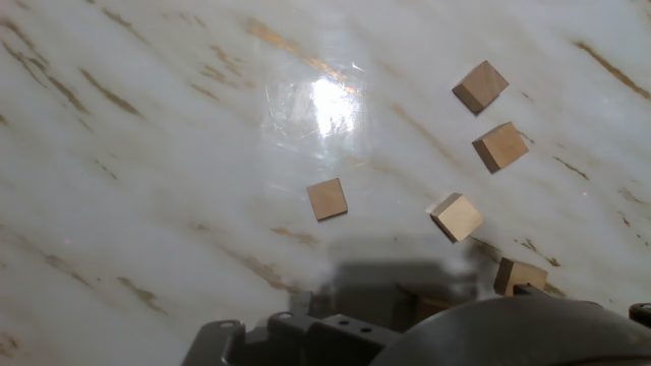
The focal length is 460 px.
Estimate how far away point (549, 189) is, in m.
0.425
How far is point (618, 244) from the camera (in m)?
0.427
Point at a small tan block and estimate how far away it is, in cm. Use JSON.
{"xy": [458, 218], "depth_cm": 39.6}
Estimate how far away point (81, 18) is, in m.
0.420
